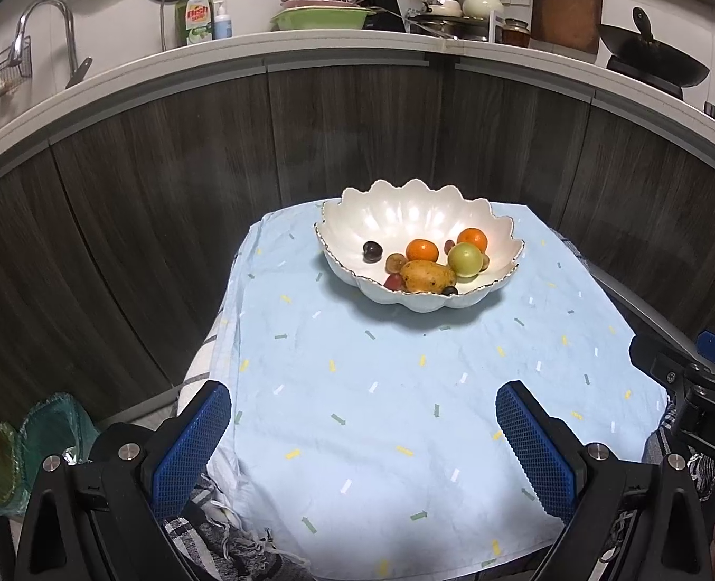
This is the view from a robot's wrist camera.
closest between the surface at column 256, row 326 and the surface at column 392, row 225: The surface at column 256, row 326
the surface at column 480, row 521 depth value: 0.206 m
the surface at column 379, row 142/the surface at column 432, row 481 farther from lens: The surface at column 379, row 142
depth of the surface at column 182, row 302: 0.621 m
the surface at column 339, row 46 camera range: 0.477 m
